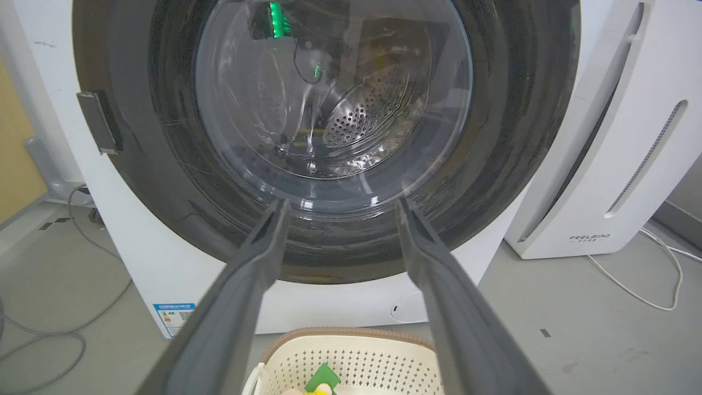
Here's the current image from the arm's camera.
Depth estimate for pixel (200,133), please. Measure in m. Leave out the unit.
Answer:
0.302
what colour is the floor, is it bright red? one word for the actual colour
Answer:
Grey
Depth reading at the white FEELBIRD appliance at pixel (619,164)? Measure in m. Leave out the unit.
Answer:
0.593
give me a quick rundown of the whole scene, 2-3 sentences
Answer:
A front-loading washing machine with a big round door fills most of the view, with a white slatted-looking appliance standing to its right. A light perforated basket with a few small colourful items sits on the floor in front, between two dark gripper fingers. Loose cables lie on the floor on both sides.
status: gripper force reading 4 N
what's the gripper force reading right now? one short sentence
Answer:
The gripper force reading is 4 N.
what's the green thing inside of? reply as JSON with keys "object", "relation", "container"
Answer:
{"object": "green thing", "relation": "in", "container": "basket"}
